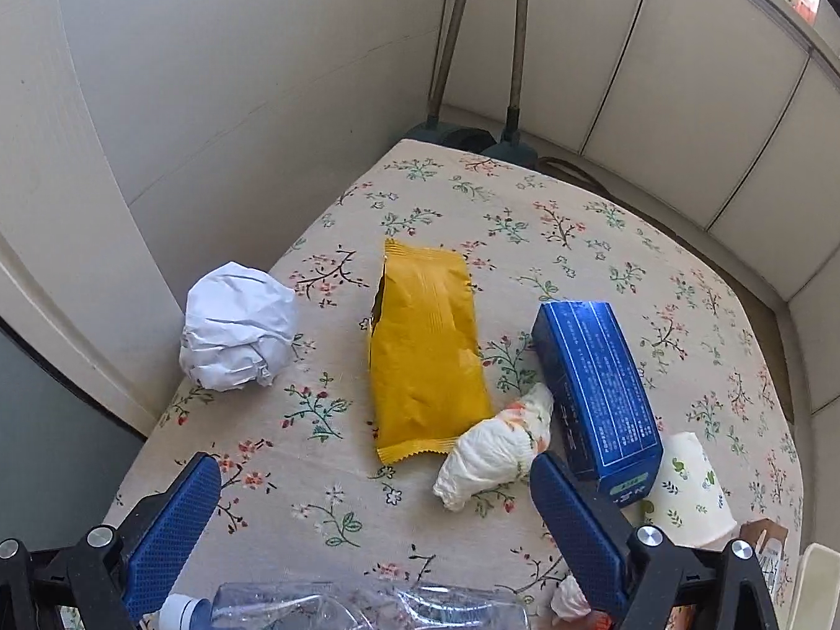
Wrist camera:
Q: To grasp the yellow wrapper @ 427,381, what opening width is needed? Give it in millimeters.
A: I'd put it at 64 mm.
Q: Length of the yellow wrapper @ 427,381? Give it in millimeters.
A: My estimate is 122 mm.
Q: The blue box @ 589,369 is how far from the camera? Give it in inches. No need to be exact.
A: Estimated at 8 in.
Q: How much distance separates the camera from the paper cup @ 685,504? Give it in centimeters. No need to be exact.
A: Roughly 17 cm.
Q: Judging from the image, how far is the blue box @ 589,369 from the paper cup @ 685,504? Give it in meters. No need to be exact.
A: Roughly 0.12 m.
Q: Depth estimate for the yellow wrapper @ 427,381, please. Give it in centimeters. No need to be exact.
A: It's about 21 cm away.
